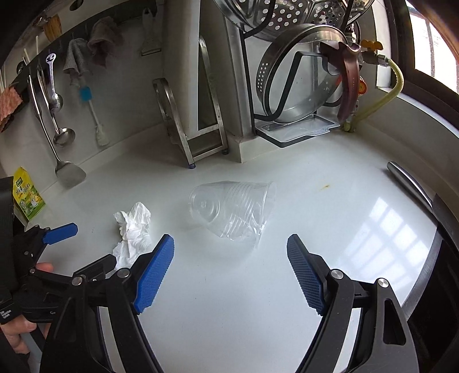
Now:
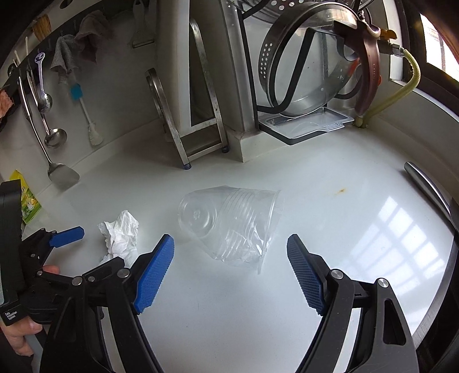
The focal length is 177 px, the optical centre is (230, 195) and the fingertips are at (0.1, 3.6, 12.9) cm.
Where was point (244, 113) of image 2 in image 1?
[243, 120]
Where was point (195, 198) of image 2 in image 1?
[202, 191]
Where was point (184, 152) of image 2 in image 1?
[190, 153]
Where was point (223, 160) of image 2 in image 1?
[224, 161]
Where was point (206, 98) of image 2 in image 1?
[210, 106]
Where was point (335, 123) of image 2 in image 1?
[322, 128]
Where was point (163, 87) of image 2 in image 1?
[173, 95]
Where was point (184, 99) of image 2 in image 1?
[193, 106]
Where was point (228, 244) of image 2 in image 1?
[231, 225]
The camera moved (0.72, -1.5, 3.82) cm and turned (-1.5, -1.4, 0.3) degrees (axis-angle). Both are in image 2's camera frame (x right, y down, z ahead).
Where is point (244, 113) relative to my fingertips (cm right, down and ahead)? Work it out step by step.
In image 1: (243, 120)
Lens distortion: small
With the camera's turn undone = (243, 120) rotated by (1.5, 1.4, -0.3) degrees = (247, 114)
Parallax in x = 247 − 244 = 3 px, too small to triangulate
Estimated depth ≈ 22.7 cm
Right of the camera ≈ 2.0 cm
Down from the camera ≈ -11.4 cm
Offset = (right, down, depth) − fingertips = (2.0, -11.4, 22.7) − (0.1, 3.6, 12.9) = (1.9, -15.0, 9.8) cm
If I closed now, would that point be between the fingertips? no
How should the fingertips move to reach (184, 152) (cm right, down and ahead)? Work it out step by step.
In image 1: (190, 153)
Lens distortion: small
With the camera's turn undone = (190, 153) rotated by (1.5, 1.4, -0.3) degrees = (194, 149)
Parallax in x = 194 − 184 = 10 px
Pixels from centre = 194 − 230 = -36 px
Depth = (focal length × move right − pixels from centre × move ahead) ÷ parallax = (177 × 0.72 − (-36) × 3.82) ÷ 10 = (127.44 − (-137.52)) ÷ 10 = 264.96 ÷ 10 = 26.5 cm
Right of the camera ≈ -7.3 cm
Down from the camera ≈ -6.8 cm
Offset = (right, down, depth) − fingertips = (-7.3, -6.8, 26.5) − (0.1, 3.6, 12.9) = (-7.4, -10.4, 13.6) cm
If I closed now, would that point be between the fingertips? no
